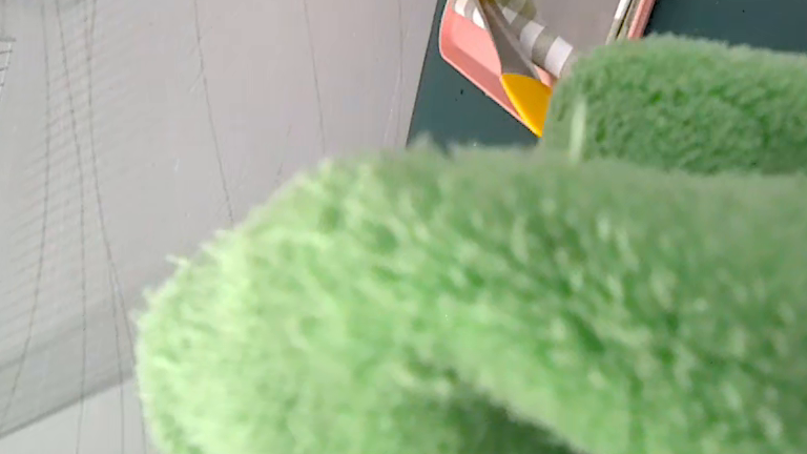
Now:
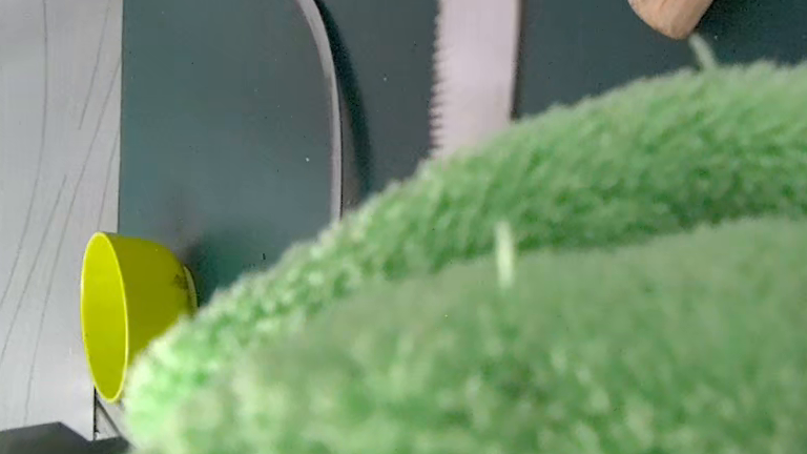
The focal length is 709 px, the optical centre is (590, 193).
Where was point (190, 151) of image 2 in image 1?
hidden
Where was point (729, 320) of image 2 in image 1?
moved
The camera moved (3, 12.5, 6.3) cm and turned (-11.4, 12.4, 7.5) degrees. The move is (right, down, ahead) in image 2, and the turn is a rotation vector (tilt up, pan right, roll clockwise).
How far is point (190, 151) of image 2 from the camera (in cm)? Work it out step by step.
Match in image 1: hidden, so can't triangulate
Estimated depth ~ 52.2 cm
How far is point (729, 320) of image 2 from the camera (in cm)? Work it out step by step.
Match in image 1: it moved, so can't triangulate
Estimated depth ~ 5.9 cm
